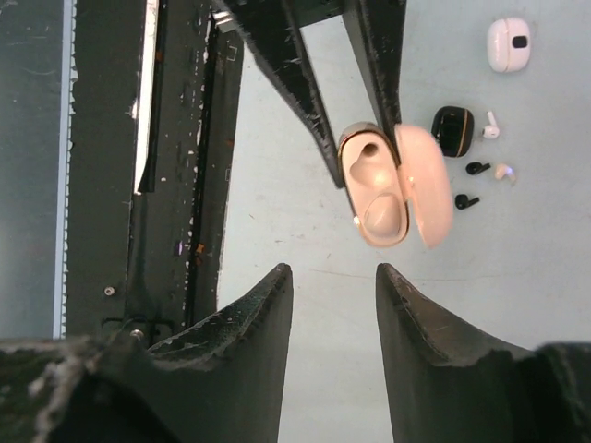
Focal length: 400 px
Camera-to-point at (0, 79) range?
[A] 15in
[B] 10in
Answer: A
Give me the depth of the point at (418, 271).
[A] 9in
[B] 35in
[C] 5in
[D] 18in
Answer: D
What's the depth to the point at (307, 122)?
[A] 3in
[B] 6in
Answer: B
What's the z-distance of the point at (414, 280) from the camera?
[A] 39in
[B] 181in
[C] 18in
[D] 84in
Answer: C
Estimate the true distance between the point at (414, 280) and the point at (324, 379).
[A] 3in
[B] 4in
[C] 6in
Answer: C
